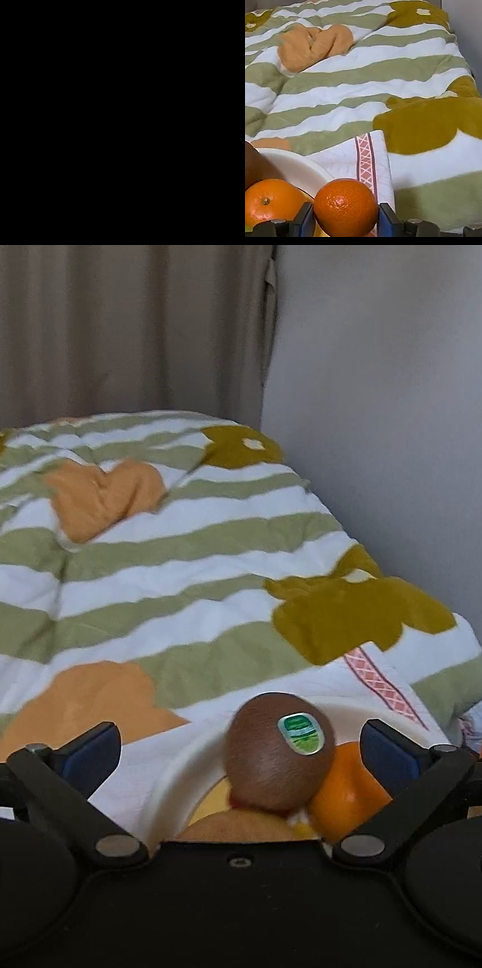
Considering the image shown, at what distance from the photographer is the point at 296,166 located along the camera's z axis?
9.13 inches

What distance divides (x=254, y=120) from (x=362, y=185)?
0.517 meters

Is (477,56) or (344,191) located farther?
(477,56)

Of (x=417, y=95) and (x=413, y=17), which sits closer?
(x=417, y=95)

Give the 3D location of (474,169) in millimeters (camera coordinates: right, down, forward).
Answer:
(152, 67, 350)

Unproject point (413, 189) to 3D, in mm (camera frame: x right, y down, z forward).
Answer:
(70, 97, 366)

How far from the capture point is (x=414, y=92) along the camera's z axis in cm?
59.7

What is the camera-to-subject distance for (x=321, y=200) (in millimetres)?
131

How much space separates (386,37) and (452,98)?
1.271 ft

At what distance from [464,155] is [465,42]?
739 mm

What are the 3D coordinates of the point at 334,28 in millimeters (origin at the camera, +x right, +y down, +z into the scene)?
(-81, -269, 782)

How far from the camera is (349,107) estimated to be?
1.791 ft

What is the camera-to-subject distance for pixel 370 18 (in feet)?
2.741

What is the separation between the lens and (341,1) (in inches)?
40.74

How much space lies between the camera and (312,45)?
29.55 inches

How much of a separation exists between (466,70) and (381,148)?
1.381 feet

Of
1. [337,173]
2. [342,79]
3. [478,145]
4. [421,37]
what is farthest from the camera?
[421,37]

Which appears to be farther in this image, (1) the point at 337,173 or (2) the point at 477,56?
(2) the point at 477,56

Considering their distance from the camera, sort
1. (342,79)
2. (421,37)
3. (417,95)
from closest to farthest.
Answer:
1. (417,95)
2. (342,79)
3. (421,37)

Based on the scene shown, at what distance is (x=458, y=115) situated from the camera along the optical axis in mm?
401

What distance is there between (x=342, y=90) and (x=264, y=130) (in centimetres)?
19.9

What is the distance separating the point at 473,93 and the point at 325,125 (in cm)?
29.1

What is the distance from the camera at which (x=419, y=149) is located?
390 mm
